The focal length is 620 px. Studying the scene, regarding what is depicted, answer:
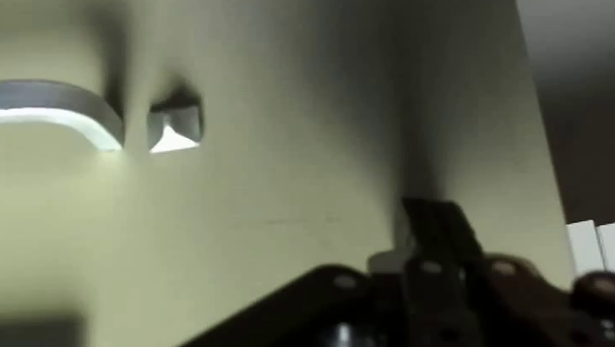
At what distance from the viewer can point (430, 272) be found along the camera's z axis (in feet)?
0.406

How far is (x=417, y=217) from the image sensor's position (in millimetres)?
154

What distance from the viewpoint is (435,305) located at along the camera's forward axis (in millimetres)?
108

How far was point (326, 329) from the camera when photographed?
111mm

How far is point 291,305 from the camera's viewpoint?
0.364 feet

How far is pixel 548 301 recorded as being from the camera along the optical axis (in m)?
0.114

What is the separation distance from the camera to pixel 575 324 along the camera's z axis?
100 mm
